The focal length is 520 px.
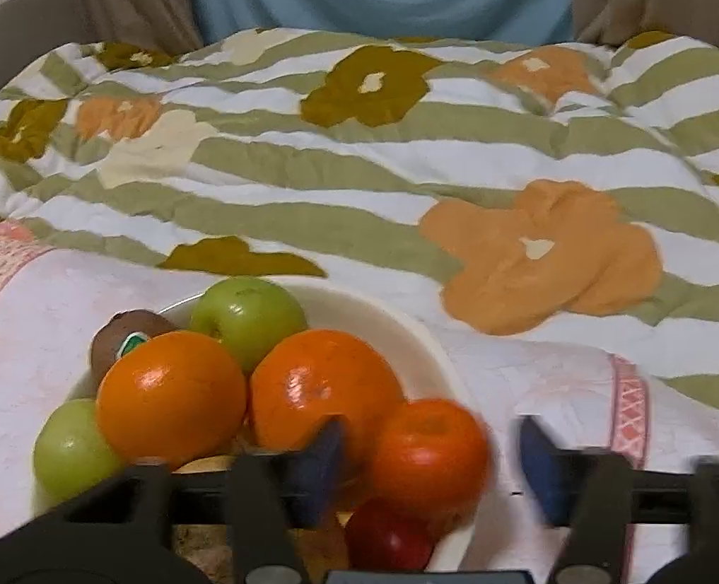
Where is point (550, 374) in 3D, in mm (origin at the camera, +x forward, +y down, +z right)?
(239, 39, 91)

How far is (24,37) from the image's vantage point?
47.56 inches

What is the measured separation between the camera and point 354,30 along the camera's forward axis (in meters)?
1.383

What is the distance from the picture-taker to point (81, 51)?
123.9 centimetres

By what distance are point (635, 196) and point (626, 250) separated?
0.098 meters

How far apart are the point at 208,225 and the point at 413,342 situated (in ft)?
1.890

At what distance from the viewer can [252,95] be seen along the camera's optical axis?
981 mm

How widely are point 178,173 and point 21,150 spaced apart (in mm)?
486

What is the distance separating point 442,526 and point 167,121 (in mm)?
1002

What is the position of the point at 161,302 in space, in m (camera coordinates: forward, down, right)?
(0.323, 0.006, -0.128)

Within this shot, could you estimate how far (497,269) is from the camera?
551 millimetres

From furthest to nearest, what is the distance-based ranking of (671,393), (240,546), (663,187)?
(663,187)
(671,393)
(240,546)

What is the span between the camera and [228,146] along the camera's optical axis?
83.0 centimetres

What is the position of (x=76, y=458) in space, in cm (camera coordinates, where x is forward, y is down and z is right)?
(18.0, 6.4, -11.4)

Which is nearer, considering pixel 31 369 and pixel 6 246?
pixel 31 369

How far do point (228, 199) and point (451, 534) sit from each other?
0.678 m

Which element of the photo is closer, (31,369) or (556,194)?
(31,369)

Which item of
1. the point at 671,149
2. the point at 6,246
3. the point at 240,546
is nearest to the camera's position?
the point at 240,546

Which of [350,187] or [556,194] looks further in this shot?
[350,187]

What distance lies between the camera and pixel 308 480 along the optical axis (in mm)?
97

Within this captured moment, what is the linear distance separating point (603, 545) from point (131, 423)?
158 millimetres

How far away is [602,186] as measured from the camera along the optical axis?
1.983ft

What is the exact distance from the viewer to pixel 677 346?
0.434 meters
